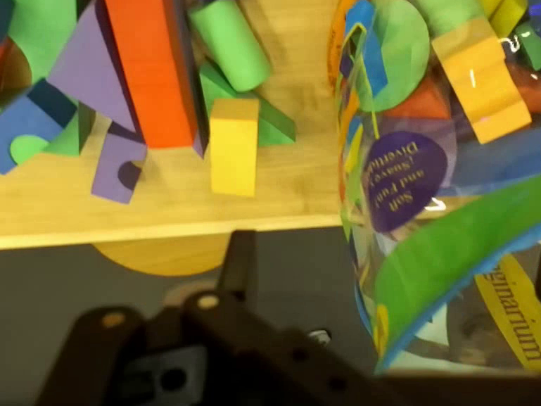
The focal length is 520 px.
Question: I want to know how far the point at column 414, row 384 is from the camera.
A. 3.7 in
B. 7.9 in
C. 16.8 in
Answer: A

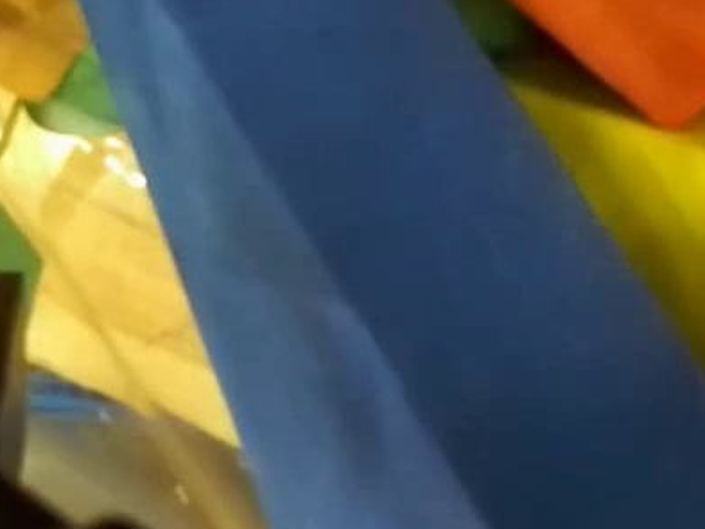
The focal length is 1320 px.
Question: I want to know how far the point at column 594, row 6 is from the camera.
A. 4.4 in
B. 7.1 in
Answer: B

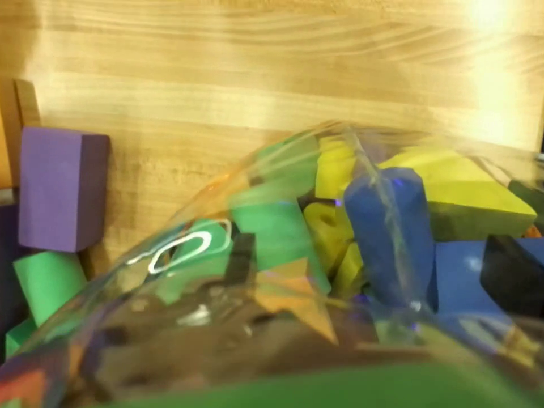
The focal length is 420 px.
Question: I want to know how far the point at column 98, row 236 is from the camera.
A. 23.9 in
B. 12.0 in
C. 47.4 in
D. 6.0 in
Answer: B

